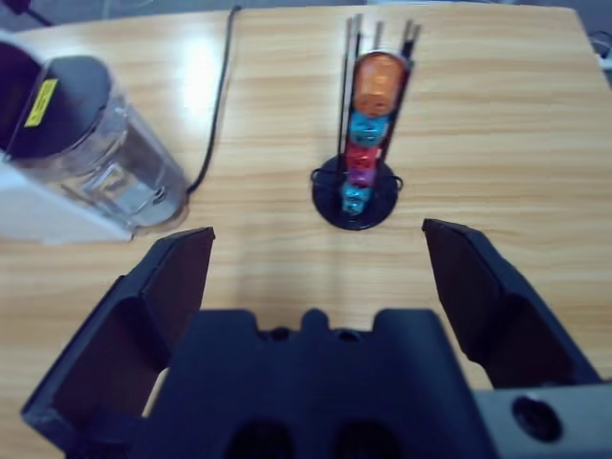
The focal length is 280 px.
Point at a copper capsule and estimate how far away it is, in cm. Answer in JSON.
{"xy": [381, 71], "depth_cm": 17.0}
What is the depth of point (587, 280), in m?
0.323
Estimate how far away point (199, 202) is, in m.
0.373
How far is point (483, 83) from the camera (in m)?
0.419
